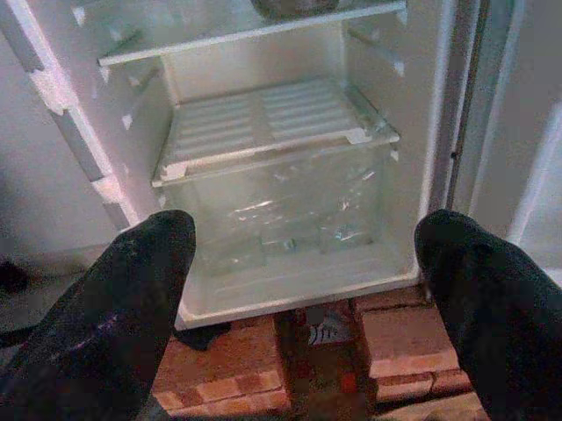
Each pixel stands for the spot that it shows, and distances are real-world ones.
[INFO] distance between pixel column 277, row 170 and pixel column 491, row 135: 294 mm
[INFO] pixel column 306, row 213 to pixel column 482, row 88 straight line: 339 mm
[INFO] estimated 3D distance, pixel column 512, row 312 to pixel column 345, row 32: 684 mm
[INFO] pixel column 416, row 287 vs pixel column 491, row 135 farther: pixel column 416, row 287
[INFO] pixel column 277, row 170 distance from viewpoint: 555 mm
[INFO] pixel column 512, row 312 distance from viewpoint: 62 mm
